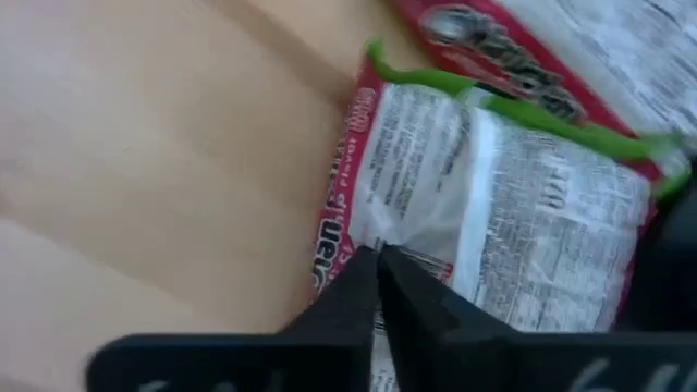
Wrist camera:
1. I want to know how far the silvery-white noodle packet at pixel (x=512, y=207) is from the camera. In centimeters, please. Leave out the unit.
10.9
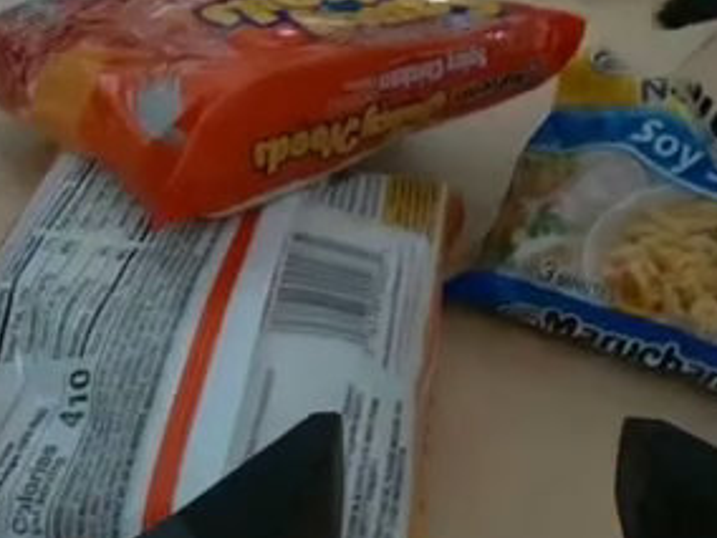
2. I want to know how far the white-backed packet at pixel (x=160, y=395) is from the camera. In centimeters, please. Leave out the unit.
16.9
